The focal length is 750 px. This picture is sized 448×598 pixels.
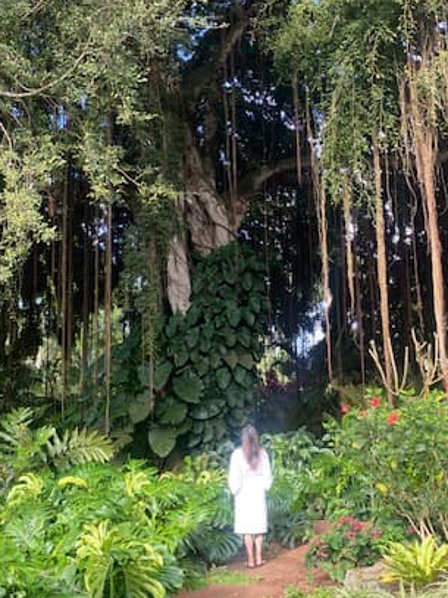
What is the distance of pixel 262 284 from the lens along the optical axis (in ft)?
23.7

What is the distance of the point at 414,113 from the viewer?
5099 millimetres

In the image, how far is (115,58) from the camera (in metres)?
4.87

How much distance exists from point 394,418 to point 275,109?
5187mm

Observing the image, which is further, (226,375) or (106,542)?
(226,375)

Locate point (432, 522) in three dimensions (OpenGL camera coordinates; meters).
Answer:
(1.10, -1.18, -3.99)

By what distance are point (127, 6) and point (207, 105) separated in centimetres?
306

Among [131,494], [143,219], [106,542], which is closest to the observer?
[106,542]

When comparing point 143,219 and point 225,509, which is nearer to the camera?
point 225,509

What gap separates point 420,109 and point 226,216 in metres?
2.84

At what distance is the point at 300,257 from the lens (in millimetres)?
9429

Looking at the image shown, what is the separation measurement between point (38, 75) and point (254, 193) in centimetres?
357

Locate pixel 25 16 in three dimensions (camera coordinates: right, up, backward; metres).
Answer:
(-1.30, 1.85, -4.83)

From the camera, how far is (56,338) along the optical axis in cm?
911

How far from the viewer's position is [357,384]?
8.74m

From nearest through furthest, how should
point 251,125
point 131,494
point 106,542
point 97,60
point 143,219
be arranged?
point 106,542, point 131,494, point 97,60, point 143,219, point 251,125

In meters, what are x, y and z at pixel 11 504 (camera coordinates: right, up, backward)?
(-0.89, -0.86, -3.20)

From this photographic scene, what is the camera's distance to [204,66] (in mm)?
7324

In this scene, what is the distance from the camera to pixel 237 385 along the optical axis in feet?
22.2

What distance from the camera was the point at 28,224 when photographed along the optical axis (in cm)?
464

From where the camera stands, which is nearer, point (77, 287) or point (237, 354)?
point (237, 354)

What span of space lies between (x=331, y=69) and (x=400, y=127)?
67cm

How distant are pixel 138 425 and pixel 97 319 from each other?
1.98 m
